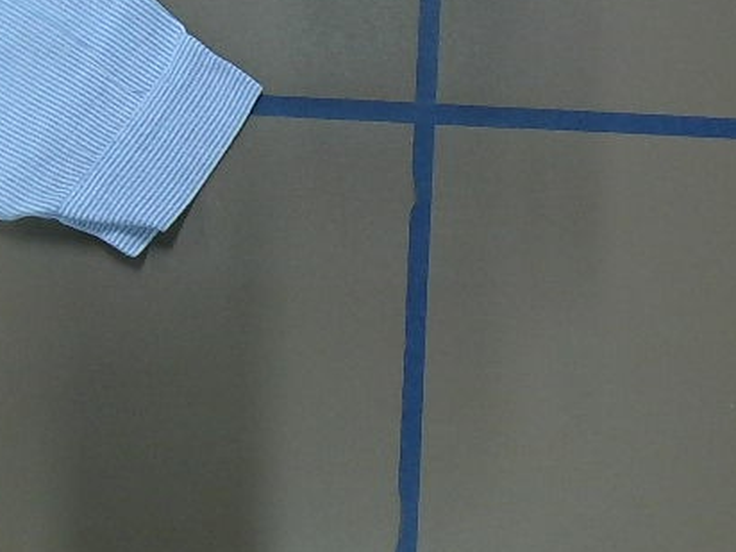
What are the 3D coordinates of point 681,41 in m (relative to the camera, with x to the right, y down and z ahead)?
(0.152, -0.114, 0.403)

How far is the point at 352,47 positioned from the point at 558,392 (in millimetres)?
191

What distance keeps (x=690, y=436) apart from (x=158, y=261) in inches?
10.42

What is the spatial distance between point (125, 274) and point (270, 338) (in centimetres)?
7.4

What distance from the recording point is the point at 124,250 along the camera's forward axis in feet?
1.267

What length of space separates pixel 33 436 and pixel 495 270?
228 mm

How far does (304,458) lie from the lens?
1.252 ft

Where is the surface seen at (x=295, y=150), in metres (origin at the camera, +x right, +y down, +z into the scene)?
(-0.034, -0.059, 0.398)

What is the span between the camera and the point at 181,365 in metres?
0.387

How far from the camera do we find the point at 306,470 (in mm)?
381

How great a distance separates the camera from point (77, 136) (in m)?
0.393

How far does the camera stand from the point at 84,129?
0.395 meters

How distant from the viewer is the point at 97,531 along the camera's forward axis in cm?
37.8

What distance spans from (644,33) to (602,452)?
204 mm

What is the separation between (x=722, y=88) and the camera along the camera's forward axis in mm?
400

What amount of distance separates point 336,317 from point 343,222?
0.045 metres

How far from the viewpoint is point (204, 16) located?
406 millimetres

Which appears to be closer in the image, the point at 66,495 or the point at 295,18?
the point at 66,495

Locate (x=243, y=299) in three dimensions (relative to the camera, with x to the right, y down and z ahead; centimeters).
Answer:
(-5.8, 1.1, 39.0)
